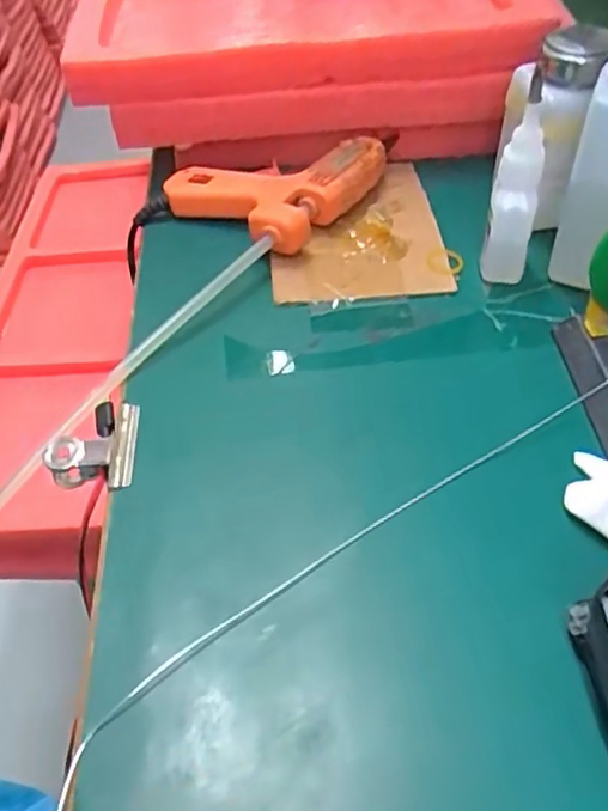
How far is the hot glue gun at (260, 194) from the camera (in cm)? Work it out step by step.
Edges: (168, 205), (386, 165)
Real size ~ 14.4 cm
Size in pixels = sqrt((386 - 168)**2 + (205 - 165)**2) = 222 px
Focal length ~ 740 px
Depth = focal length * real size / size in pixels = 740 * 14.4 / 222 = 48.0 cm
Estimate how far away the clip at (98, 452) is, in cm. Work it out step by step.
Edges: (43, 455), (135, 455)
Real size ~ 4.4 cm
Size in pixels = 135 - 43 = 92 px
Depth = focal length * real size / size in pixels = 740 * 4.4 / 92 = 35.4 cm
